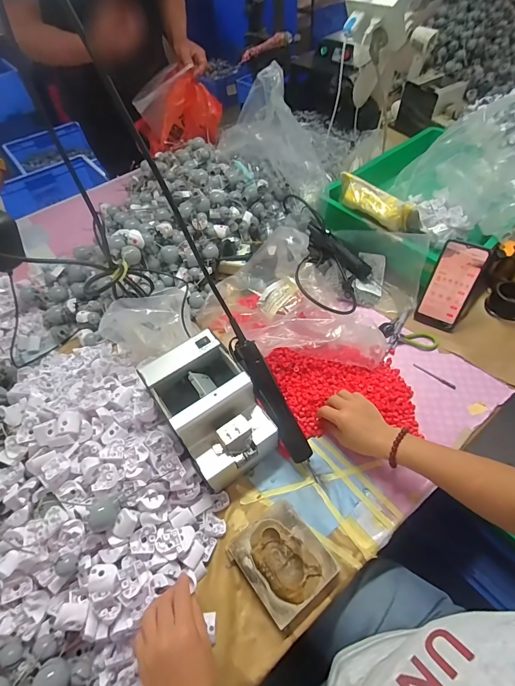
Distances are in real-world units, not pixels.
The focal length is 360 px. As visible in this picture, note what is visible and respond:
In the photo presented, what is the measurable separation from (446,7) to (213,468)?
2.12 metres

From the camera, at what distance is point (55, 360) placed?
672 mm

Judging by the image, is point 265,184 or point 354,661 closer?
point 354,661

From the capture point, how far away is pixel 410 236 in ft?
2.38

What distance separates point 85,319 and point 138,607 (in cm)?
51.2

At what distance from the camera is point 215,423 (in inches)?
20.72

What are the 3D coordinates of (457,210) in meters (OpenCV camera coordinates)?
(0.484, -0.320, 0.863)

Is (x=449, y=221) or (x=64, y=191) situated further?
(x=64, y=191)

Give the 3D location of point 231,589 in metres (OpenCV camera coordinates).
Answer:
(-0.035, 0.334, 0.478)

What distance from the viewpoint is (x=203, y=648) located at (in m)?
0.38

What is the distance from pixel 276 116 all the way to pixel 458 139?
1.322 feet

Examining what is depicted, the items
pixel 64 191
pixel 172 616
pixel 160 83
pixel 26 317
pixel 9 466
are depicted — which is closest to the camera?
pixel 172 616

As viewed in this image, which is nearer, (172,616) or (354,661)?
(172,616)

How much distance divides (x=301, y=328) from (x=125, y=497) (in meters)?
0.38

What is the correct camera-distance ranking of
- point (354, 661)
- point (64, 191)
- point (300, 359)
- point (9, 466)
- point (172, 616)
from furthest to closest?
point (64, 191), point (300, 359), point (9, 466), point (354, 661), point (172, 616)

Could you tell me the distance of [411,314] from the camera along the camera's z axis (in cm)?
73.2

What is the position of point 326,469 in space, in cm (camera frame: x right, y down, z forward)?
(11.0, 20.2, 56.5)

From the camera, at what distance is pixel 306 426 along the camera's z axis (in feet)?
1.95

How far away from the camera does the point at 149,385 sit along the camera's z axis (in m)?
0.50

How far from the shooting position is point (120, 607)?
1.392ft

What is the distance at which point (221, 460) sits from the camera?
0.50 m

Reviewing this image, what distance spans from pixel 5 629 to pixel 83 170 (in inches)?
64.43

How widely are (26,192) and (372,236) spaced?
4.621ft
